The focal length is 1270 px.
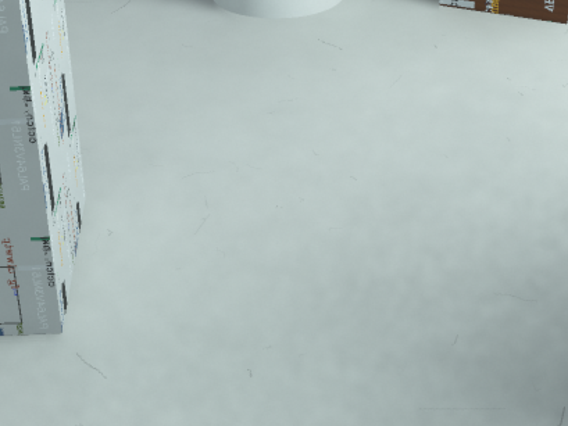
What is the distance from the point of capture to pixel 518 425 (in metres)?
0.405

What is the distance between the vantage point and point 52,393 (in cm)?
42.2

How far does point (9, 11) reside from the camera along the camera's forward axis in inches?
15.18

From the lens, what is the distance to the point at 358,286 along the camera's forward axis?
47.2cm

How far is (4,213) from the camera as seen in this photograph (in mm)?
422
